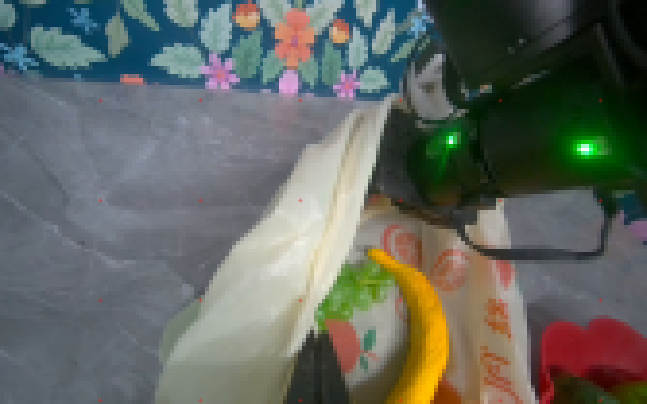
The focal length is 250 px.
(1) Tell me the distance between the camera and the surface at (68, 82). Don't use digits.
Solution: Thirty-three centimetres.
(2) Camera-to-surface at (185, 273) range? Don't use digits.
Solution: Twenty-two centimetres.
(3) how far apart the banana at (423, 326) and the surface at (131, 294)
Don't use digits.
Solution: Twenty-five centimetres.
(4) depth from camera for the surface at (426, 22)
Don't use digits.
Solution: Forty-seven centimetres.
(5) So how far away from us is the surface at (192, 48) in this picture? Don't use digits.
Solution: Thirty-eight centimetres.
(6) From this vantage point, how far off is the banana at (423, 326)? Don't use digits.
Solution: Twenty-two centimetres.
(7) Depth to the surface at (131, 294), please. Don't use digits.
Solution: Twenty centimetres.
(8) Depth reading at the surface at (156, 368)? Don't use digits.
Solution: Eighteen centimetres.
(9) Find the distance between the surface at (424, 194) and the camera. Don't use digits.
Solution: Seventeen centimetres.
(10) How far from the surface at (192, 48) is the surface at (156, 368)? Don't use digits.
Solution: Forty-one centimetres.
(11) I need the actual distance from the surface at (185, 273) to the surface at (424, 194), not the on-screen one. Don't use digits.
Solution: Twenty-one centimetres.
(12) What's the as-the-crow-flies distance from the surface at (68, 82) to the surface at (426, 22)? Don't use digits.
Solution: Fifty-eight centimetres.
